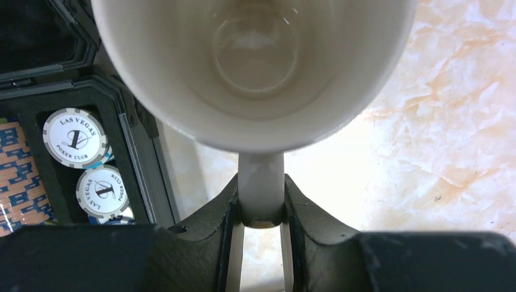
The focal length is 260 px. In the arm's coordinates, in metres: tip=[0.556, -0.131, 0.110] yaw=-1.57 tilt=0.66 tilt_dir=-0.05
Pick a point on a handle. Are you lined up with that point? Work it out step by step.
Handle: pixel (260, 166)
Where the gripper would land if lowered straight down: (262, 180)
Error right in the image ≈ -0.002 m
Error up in the image ≈ 0.019 m
Image right, in the arm's axes = (cos(yaw), sin(yaw)) = (cos(-1.57), sin(-1.57)) = (0.001, -1.000)
Image up, in the arm's axes = (-sin(yaw), cos(yaw)) = (1.000, 0.001)
Move = error right × image right + error up × image up = -0.002 × (0.001, -1.000) + 0.019 × (1.000, 0.001) = (0.019, 0.002) m
Goal = tip + move = (0.556, -0.131) + (0.019, 0.002) = (0.575, -0.129) m
Distance to move = √(0.019² + 0.002²) = 0.019 m
Lined up (within 0.02 m)? 0.019 < 0.02, so yes
